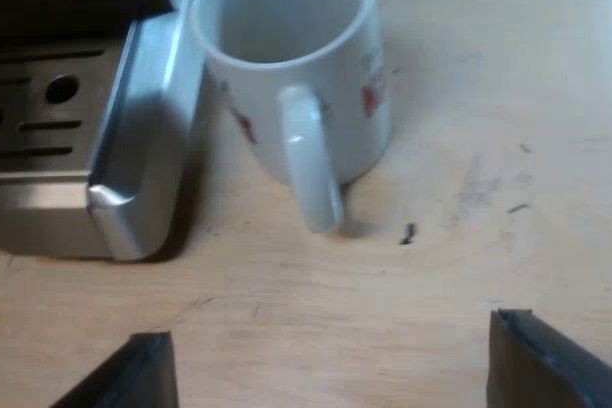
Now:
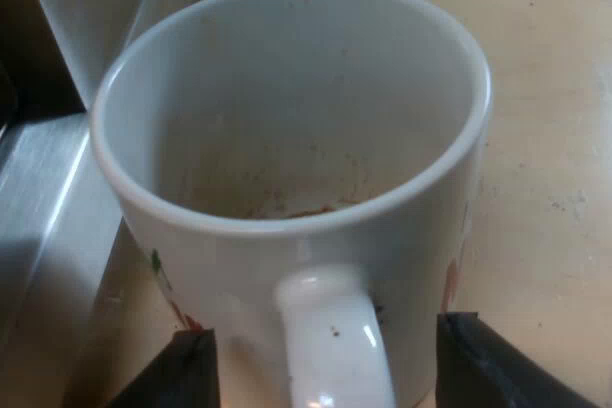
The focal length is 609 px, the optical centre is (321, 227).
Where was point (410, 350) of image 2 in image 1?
[353, 132]
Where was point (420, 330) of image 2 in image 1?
[357, 121]
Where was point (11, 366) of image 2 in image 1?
[161, 144]
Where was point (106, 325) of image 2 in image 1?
[198, 136]
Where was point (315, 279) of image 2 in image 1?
[293, 89]
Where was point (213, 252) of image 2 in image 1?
[250, 79]
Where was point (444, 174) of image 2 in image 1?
[349, 39]
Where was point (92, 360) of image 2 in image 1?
[193, 154]
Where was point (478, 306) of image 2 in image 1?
[409, 117]
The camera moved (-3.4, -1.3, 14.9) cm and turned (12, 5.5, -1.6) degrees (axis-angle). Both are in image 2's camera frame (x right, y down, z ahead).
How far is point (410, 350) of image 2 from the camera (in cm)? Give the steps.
Same point in image 1: (353, 132)
Lens distortion: small
With the camera's turn undone = (353, 132) rotated by (-12, -5.5, 1.6) degrees = (295, 261)
Disparity in x = 295 - 410 = -115 px
Pixels from centre = 295 - 321 = -26 px
Depth = (focal length · move right - pixels from centre · move ahead) / disparity = (609 · (-3.4) - (-26) · 14.9) / (-115) = (-2070.6 - (-387.4)) / (-115) = -1683.2 / (-115) = 14.6 cm
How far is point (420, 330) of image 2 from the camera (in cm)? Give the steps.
Same point in image 1: (357, 121)
Lens distortion: small
With the camera's turn undone = (357, 121) rotated by (-12, -5.5, 1.6) degrees = (299, 250)
Disparity in x = 299 - 420 = -121 px
Pixels from centre = 299 - 321 = -22 px
Depth = (focal length · move right - pixels from centre · move ahead) / disparity = (609 · (-3.4) - (-22) · 14.9) / (-121) = (-2070.6 - (-327.8)) / (-121) = -1742.8 / (-121) = 14.4 cm
